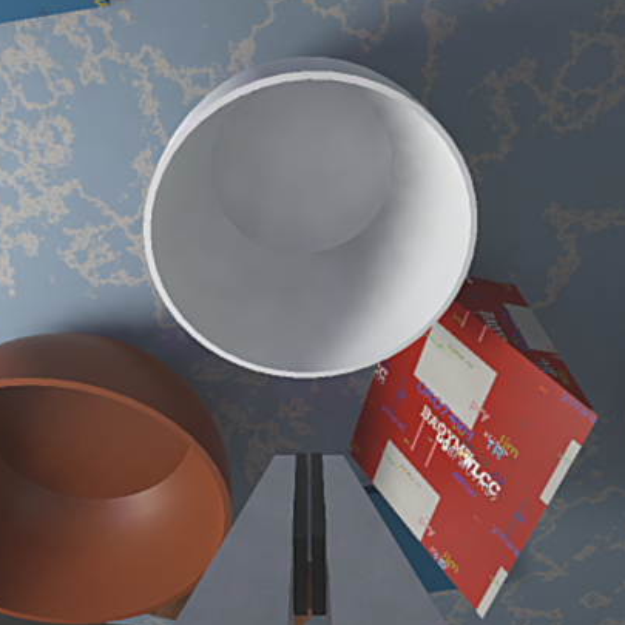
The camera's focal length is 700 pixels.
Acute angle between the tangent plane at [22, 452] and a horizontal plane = 0°
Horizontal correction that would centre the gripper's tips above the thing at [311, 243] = 2.9 cm
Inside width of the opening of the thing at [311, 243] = 13.6 cm
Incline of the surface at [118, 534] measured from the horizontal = 62°
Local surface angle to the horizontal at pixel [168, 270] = 87°
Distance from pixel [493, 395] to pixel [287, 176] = 15.9 cm
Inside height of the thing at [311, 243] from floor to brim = 8.9 cm
